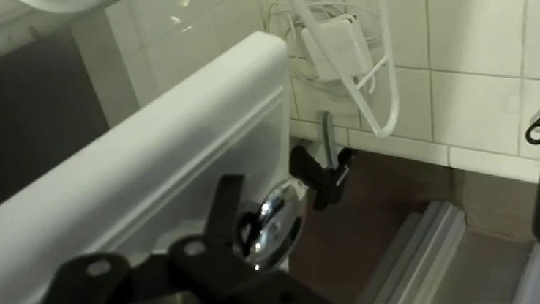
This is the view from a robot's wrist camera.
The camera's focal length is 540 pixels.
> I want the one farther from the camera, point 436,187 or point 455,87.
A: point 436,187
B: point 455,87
A
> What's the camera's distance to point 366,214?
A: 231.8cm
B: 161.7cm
A
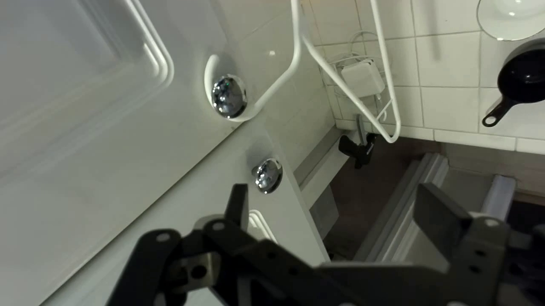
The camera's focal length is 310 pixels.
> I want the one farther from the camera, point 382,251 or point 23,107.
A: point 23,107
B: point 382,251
B
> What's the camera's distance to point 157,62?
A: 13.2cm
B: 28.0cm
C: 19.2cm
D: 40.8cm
C
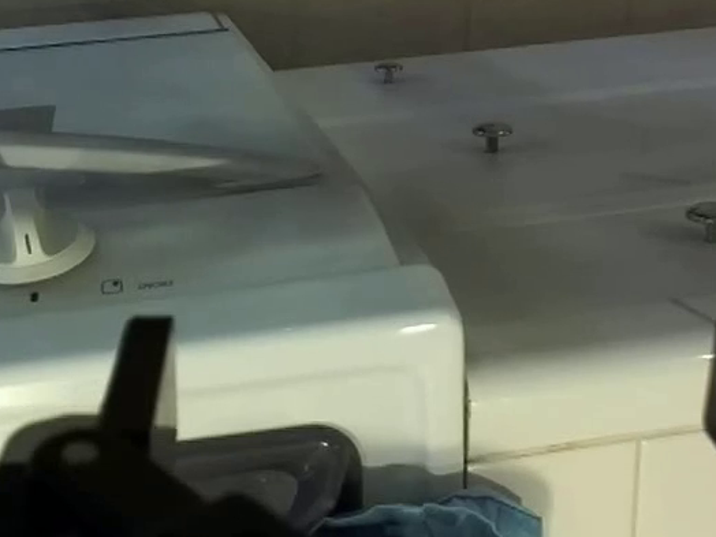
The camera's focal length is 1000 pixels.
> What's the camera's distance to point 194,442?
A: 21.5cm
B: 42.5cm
B
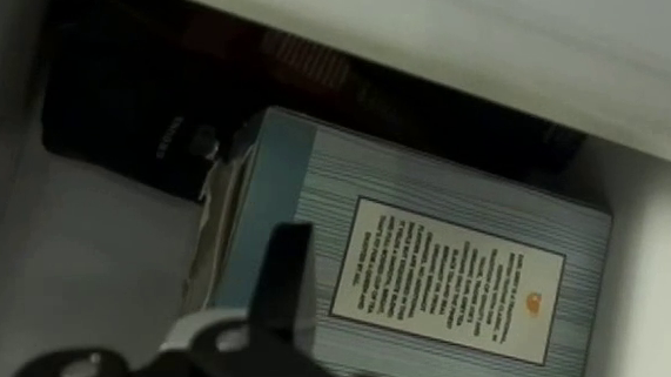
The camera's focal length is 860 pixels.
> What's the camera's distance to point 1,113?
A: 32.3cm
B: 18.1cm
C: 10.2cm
A
